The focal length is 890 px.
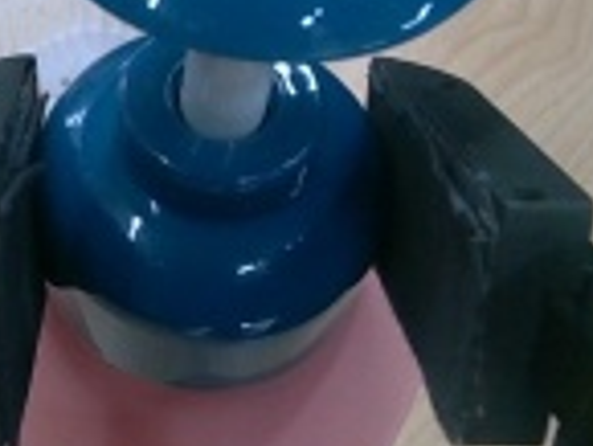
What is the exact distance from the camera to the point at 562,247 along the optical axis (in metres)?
0.079

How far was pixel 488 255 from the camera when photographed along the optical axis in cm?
7.9

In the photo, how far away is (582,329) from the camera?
0.258 ft

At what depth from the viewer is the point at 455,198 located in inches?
3.30

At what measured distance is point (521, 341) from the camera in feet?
0.270

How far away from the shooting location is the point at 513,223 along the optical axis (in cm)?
7.7

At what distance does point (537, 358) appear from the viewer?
0.083 metres

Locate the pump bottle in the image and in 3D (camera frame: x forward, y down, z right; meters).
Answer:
(202, 247), at (0.081, 0.002, -0.009)

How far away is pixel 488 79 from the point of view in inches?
15.00
